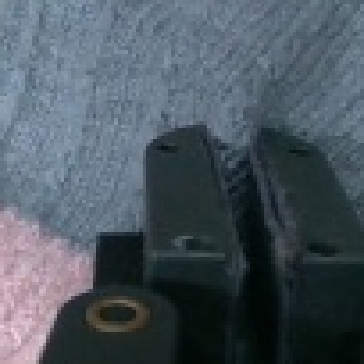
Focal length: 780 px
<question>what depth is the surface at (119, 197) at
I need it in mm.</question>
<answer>108mm</answer>
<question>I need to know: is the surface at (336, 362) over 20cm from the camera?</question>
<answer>no</answer>
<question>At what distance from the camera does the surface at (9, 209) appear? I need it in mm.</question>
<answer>114mm</answer>
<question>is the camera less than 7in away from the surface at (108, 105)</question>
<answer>yes</answer>
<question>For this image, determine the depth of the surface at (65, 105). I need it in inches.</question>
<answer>4.7in</answer>
